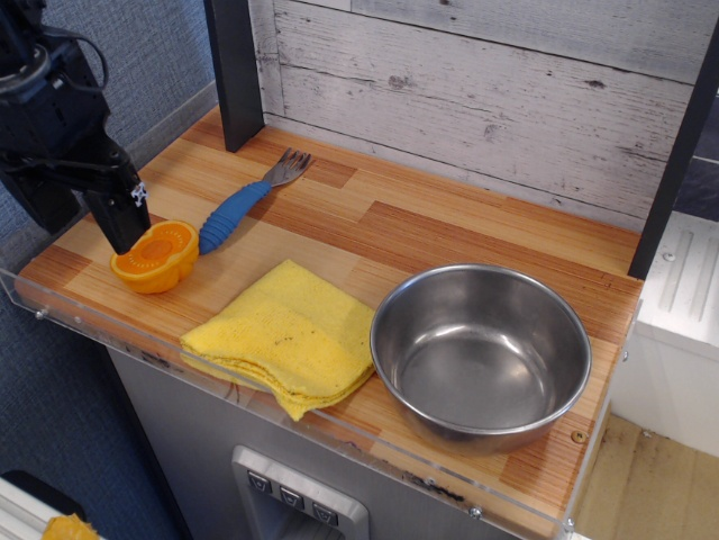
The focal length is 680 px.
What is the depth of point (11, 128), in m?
0.337
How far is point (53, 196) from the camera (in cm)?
39.7
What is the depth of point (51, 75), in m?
0.330
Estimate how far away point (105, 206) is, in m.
0.348
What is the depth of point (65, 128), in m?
0.345
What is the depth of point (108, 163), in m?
0.332
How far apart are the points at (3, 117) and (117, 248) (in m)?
0.086
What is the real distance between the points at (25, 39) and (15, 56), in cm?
1.5
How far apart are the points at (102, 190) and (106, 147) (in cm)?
2.1
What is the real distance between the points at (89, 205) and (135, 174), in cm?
2.8
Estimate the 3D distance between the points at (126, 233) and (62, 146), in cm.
5.7
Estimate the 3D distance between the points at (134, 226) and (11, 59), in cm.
10.7
